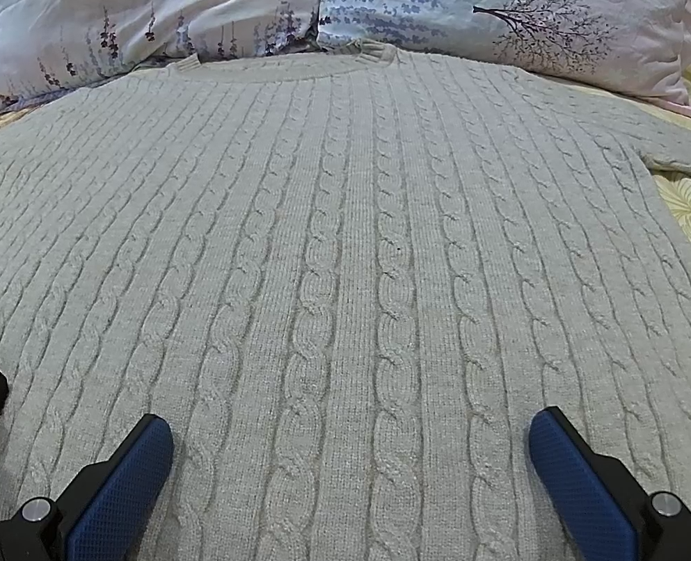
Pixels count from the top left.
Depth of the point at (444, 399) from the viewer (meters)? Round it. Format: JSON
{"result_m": 0.12}

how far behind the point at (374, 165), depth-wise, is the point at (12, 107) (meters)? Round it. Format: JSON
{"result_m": 0.22}

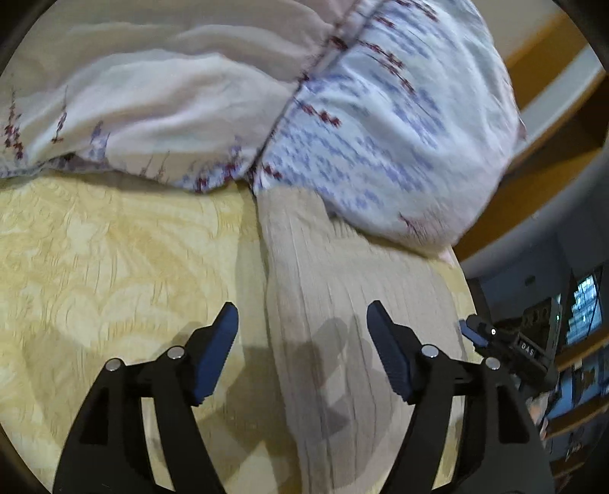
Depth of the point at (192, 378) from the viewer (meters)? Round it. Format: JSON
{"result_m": 0.06}

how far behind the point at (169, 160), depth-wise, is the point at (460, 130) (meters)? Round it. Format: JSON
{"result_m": 0.05}

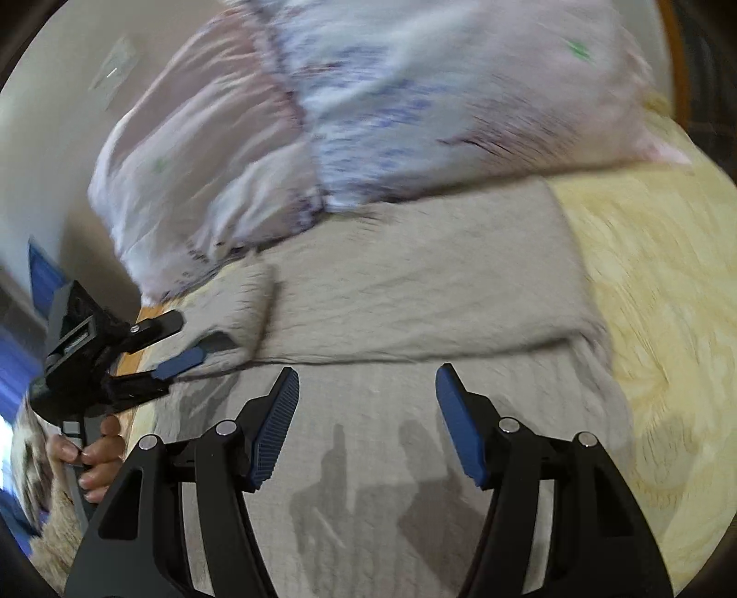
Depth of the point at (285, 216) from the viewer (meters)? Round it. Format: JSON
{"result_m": 0.35}

